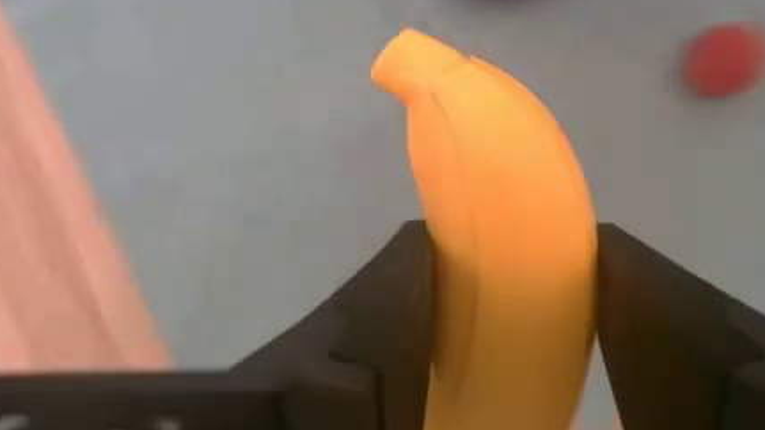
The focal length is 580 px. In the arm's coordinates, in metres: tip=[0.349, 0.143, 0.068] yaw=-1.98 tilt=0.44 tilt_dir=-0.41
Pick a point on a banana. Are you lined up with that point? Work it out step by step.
Banana: pixel (499, 180)
Spot straight below the gripper: (524, 251)
Error right in the image ≈ -0.006 m
Error up in the image ≈ 0.013 m
Image right, in the arm's axes = (cos(yaw), sin(yaw)) = (cos(-1.98), sin(-1.98)) = (-0.398, -0.917)
Image up, in the arm's axes = (-sin(yaw), cos(yaw)) = (0.917, -0.398)
Move = error right * image right + error up * image up = -0.006 * (-0.398, -0.917) + 0.013 * (0.917, -0.398) = (0.014, 0.000) m
Target = tip + move = (0.349, 0.143) + (0.014, 0.000) = (0.363, 0.143) m
Distance to move = sqrt(0.014^2 + 0.000^2) = 0.014 m
Lined up (within 0.02 m)? 0.014 < 0.02, so yes
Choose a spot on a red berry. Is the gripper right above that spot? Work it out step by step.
Red berry: pixel (728, 59)
Spot straight below the gripper: (524, 251)
Error right in the image ≈ 0.068 m
Error up in the image ≈ 0.052 m
Image right, in the arm's axes = (cos(yaw), sin(yaw)) = (cos(-1.98), sin(-1.98)) = (-0.398, -0.917)
Image up, in the arm's axes = (-sin(yaw), cos(yaw)) = (0.917, -0.398)
Move = error right * image right + error up * image up = 0.068 * (-0.398, -0.917) + 0.052 * (0.917, -0.398) = (0.021, -0.083) m
Target = tip + move = (0.349, 0.143) + (0.021, -0.083) = (0.370, 0.060) m
Distance to move = sqrt(0.021^2 + (-0.083)^2) = 0.086 m
Lined up (within 0.02 m)? 0.086 >= 0.02, so no
